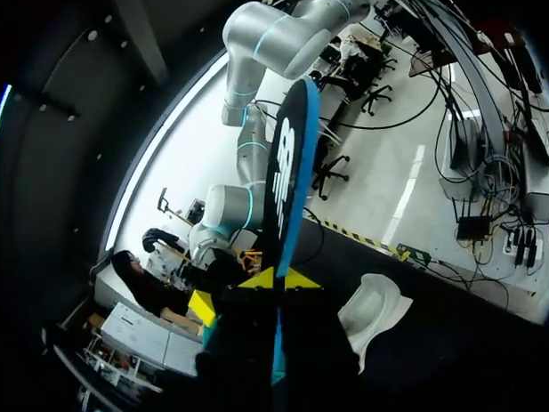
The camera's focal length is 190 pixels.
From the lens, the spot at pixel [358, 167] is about 206.2 centimeters away.
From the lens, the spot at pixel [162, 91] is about 244.1 centimeters away.
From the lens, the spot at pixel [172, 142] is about 291.4 centimeters away.
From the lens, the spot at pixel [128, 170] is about 237.2 centimeters away.
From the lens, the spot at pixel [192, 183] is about 306.3 centimeters away.
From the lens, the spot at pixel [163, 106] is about 251.5 centimeters away.
